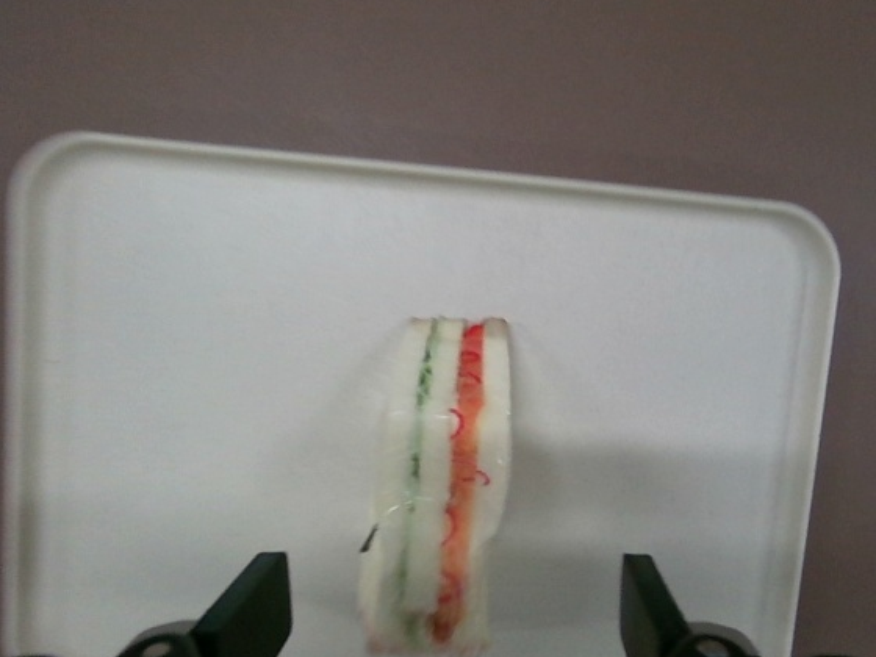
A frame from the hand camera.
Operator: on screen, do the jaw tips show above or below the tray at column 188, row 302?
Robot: Below.
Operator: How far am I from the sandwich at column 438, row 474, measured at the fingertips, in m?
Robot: 0.066m.
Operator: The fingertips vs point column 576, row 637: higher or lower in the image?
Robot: Higher.
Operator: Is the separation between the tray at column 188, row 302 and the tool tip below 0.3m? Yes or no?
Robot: Yes.
